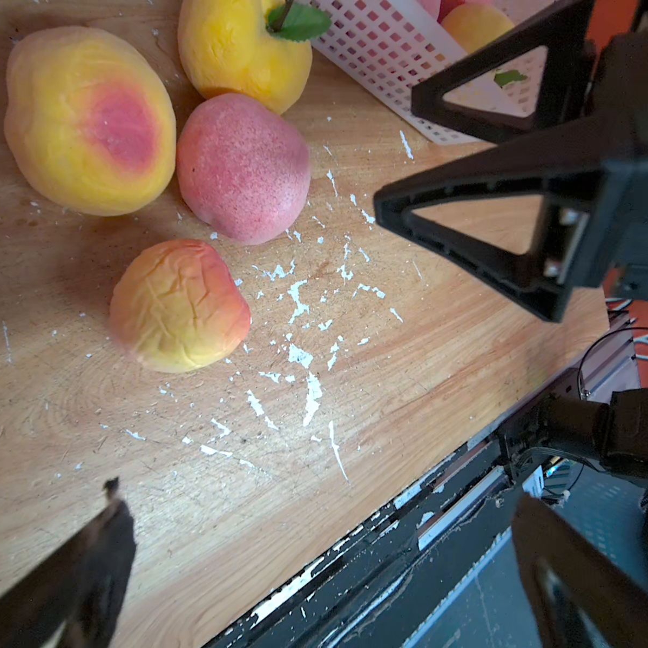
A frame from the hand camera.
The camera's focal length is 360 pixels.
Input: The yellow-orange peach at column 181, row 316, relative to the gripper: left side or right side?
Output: left
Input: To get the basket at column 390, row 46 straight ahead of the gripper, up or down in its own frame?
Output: up
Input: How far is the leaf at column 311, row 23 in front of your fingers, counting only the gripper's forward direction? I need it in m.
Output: 0.185
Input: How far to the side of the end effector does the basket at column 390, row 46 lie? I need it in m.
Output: 0.056 right
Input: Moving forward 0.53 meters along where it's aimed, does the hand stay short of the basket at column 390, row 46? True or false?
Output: False.
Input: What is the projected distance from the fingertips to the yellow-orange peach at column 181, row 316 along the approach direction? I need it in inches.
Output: 3.8
